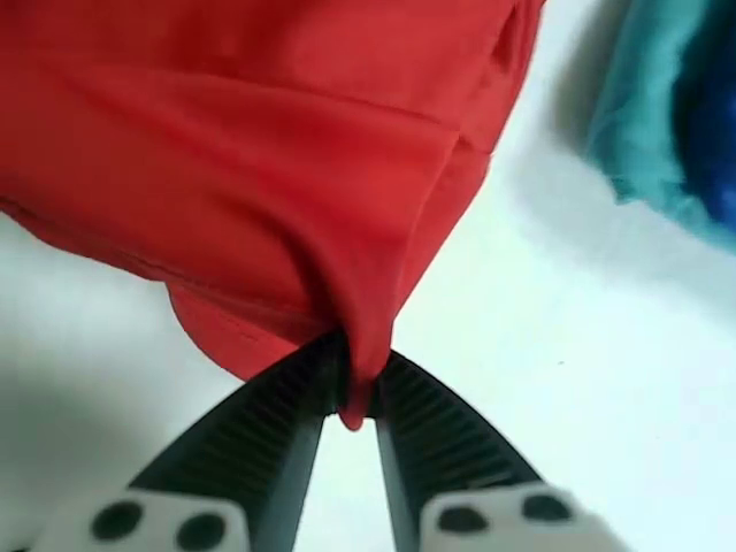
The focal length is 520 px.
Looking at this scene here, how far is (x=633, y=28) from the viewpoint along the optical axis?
0.488 ft

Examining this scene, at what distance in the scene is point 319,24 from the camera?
0.482ft

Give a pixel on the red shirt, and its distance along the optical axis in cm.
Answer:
(231, 138), 15.0 cm

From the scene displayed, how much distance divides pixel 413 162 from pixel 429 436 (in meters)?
0.088

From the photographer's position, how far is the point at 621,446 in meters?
0.192

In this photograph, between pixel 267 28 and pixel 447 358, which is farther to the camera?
pixel 447 358

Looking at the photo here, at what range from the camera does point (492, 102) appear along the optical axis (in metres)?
0.158

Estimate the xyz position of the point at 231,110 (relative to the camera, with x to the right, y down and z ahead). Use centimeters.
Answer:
(-4.2, -4.7, 14.9)

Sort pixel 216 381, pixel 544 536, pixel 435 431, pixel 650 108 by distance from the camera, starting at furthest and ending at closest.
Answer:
pixel 216 381
pixel 650 108
pixel 435 431
pixel 544 536

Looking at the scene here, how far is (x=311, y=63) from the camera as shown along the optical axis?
0.486ft

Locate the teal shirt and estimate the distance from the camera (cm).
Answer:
(644, 128), 14.0 cm

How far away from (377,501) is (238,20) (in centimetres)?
16.3

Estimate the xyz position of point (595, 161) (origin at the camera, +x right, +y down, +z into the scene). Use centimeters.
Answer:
(6.2, -3.3, 15.1)

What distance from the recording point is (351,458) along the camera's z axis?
0.182 metres

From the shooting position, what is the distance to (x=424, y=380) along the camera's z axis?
115 mm

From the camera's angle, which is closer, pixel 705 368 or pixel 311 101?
pixel 311 101

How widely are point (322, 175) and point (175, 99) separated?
0.046 m

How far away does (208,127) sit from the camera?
149mm

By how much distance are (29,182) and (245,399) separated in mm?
97
